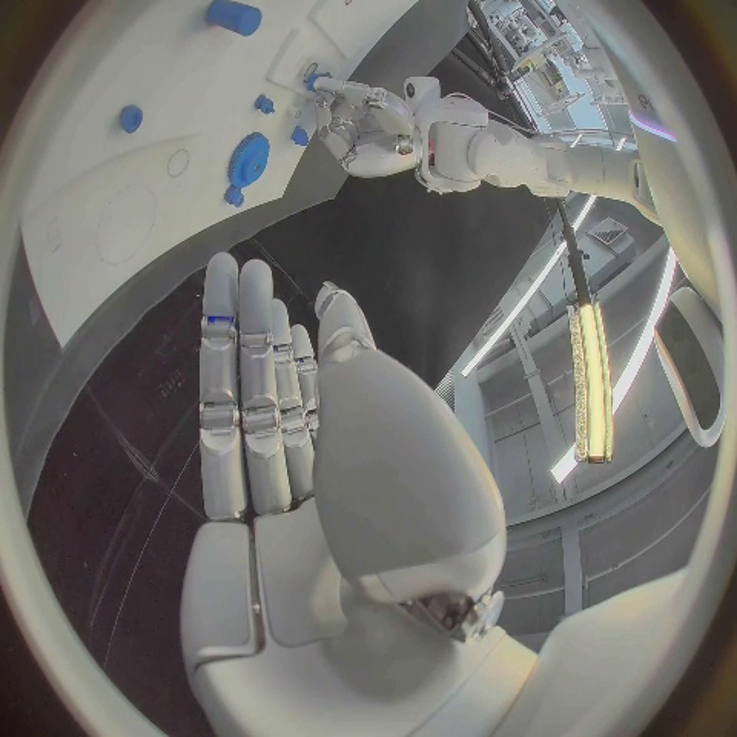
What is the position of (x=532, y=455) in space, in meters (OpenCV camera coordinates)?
(2.137, 0.885, 1.999)

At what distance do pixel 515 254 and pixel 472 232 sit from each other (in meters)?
0.371

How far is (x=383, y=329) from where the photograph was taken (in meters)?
1.272

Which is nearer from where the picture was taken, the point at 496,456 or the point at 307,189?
the point at 307,189

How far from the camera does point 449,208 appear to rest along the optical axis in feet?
3.217

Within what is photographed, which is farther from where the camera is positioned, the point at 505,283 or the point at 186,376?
the point at 505,283

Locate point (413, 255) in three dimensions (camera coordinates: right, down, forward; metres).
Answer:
(0.295, -0.507, 1.091)

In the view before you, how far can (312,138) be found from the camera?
10.75 inches

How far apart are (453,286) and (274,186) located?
114.3 centimetres

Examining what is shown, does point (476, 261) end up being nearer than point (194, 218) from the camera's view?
No

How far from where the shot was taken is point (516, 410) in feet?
7.620

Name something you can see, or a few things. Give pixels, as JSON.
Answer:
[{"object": "board", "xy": [92, 231]}]

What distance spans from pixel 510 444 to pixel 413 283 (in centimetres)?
230.9

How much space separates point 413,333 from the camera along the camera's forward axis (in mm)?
1291

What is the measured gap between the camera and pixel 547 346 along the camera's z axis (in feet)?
7.133

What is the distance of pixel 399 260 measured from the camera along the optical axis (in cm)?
110.0

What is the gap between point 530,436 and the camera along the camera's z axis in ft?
6.857

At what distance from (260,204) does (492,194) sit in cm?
130.3
